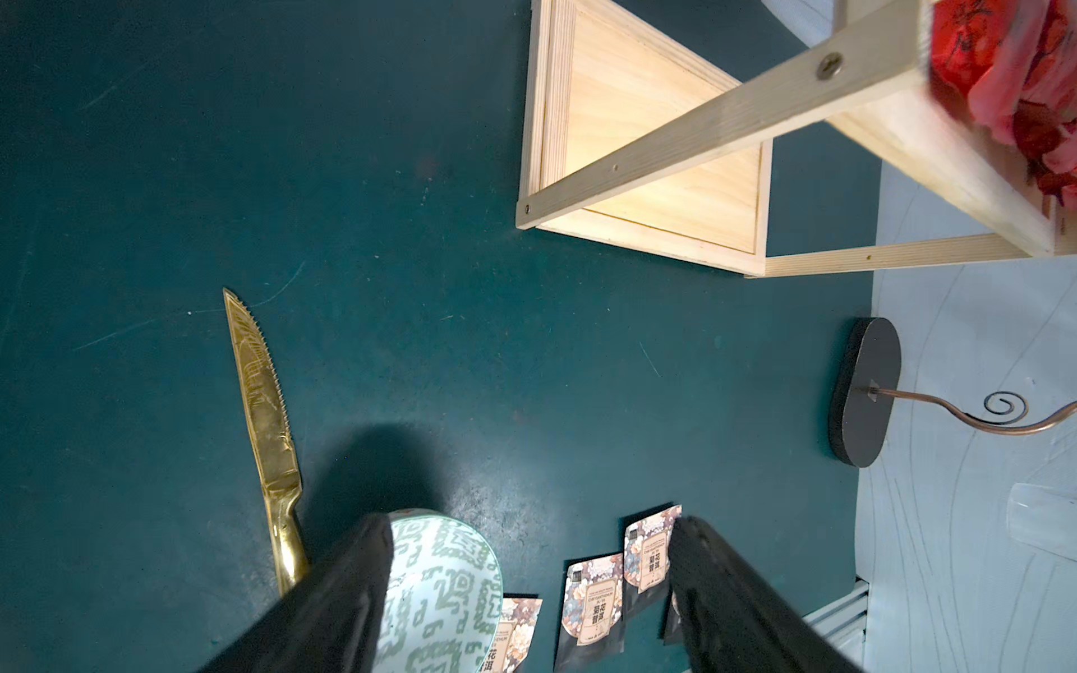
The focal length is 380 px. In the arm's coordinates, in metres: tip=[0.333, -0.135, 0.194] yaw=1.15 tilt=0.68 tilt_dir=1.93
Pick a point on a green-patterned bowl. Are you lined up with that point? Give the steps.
Green-patterned bowl: at (444, 581)
Spot straight below the gripper: (398, 402)
Offset right in the picture ≈ 0.026 m
Offset up in the picture ≈ -0.115 m
Picture right, in the arm's axes = (cos(yaw), sin(yaw)) = (cos(1.15), sin(1.15)) = (0.408, 0.913)
Picture up, in the arm's axes = (-sin(yaw), cos(yaw)) = (-0.913, 0.408)
Move = offset right · picture right + offset up · picture up = 0.026 · (0.408, 0.913) + (-0.115) · (-0.913, 0.408) = (0.116, -0.023) m
Target = tip + move = (0.333, -0.135) + (0.116, -0.023) = (0.449, -0.158) m
Distance to move = √(0.116² + (-0.023)²) = 0.118 m
Lined up (within 0.02 m)? 0.118 ≥ 0.02, so no
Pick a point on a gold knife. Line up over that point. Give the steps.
Gold knife: at (262, 408)
Spot straight below the gripper: (398, 402)
Offset right in the picture ≈ -0.075 m
Offset up in the picture ≈ 0.005 m
Picture right, in the arm's axes = (cos(yaw), sin(yaw)) = (cos(1.15), sin(1.15)) = (0.408, 0.913)
Picture up, in the arm's axes = (-sin(yaw), cos(yaw)) = (-0.913, 0.408)
Move = offset right · picture right + offset up · picture up = -0.075 · (0.408, 0.913) + 0.005 · (-0.913, 0.408) = (-0.035, -0.066) m
Target = tip + move = (0.333, -0.135) + (-0.035, -0.066) = (0.298, -0.201) m
Distance to move = √((-0.035)² + (-0.066)²) = 0.075 m
Lined up already (within 0.02 m)? 0.075 ≥ 0.02, so no
